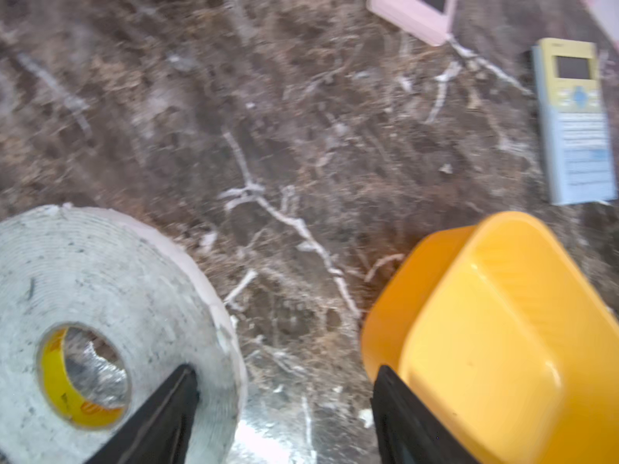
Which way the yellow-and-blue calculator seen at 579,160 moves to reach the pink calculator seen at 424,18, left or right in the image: left.
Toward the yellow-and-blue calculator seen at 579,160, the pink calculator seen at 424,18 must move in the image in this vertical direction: down.
